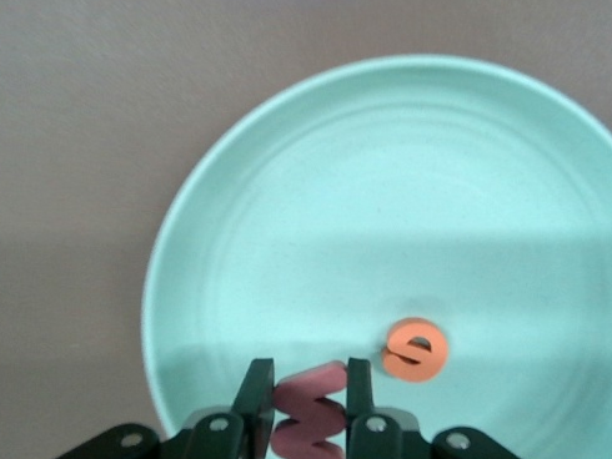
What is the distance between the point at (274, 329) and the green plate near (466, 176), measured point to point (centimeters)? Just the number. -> 9.9
